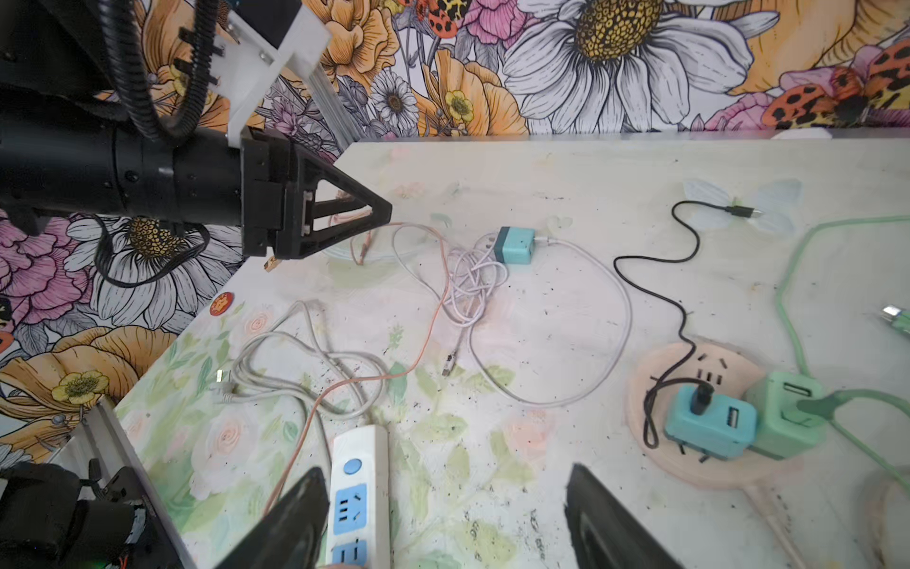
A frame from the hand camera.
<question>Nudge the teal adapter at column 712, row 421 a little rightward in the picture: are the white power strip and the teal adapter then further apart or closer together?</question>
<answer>further apart</answer>
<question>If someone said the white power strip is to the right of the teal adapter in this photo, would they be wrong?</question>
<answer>yes</answer>
